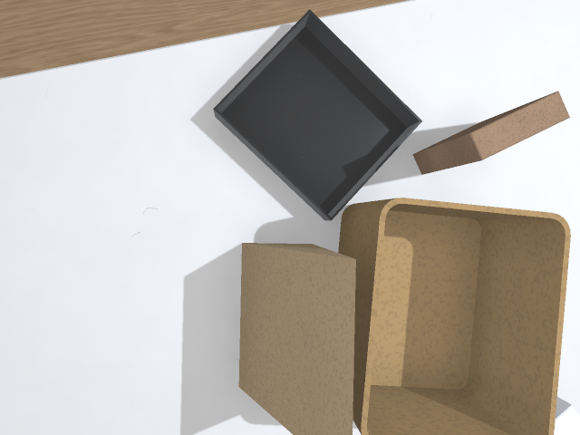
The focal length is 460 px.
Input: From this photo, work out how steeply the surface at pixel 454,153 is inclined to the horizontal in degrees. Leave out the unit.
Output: 90
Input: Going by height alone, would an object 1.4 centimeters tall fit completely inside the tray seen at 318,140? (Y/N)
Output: Y
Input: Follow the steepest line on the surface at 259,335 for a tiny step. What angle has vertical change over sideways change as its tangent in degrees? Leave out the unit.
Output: 68
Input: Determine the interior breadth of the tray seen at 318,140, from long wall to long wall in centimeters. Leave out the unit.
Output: 11.3
